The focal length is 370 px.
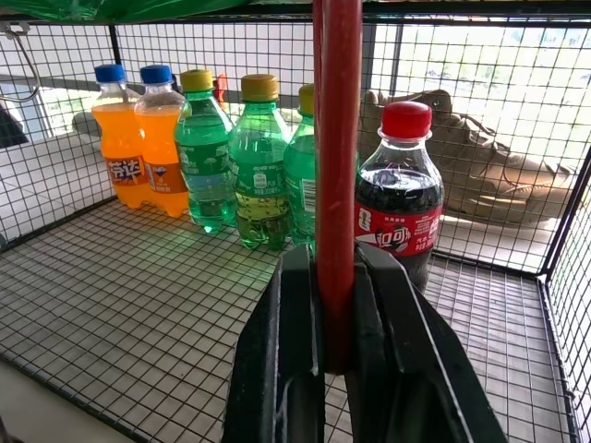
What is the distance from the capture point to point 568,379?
0.236 m

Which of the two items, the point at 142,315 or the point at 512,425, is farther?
the point at 142,315

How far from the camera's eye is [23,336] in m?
0.268

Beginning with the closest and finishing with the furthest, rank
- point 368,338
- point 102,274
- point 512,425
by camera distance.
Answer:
point 368,338 < point 512,425 < point 102,274

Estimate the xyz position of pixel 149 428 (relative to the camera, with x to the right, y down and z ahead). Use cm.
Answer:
(-8.0, 11.9, 20.6)

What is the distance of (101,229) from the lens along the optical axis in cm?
39.8

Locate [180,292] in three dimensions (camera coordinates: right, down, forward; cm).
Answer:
(-9.2, 6.0, 30.8)

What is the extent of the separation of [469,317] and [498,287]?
58 mm

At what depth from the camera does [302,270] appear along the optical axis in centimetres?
7.5

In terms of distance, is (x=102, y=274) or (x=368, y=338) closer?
(x=368, y=338)

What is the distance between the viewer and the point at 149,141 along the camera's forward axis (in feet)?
1.252

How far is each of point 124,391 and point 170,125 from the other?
0.829ft

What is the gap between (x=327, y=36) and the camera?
0.061 metres

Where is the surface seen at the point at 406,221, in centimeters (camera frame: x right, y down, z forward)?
(7.3, 0.1, 22.7)

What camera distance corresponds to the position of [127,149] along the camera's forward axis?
0.399m

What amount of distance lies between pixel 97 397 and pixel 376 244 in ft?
0.656

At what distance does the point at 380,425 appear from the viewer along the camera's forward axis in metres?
0.062

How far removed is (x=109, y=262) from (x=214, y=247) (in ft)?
0.326

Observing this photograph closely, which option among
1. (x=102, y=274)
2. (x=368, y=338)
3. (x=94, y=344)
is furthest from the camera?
(x=102, y=274)

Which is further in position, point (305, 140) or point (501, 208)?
point (501, 208)

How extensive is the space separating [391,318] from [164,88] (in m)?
0.383

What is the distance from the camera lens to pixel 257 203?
331 millimetres

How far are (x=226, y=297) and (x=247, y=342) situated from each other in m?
0.248
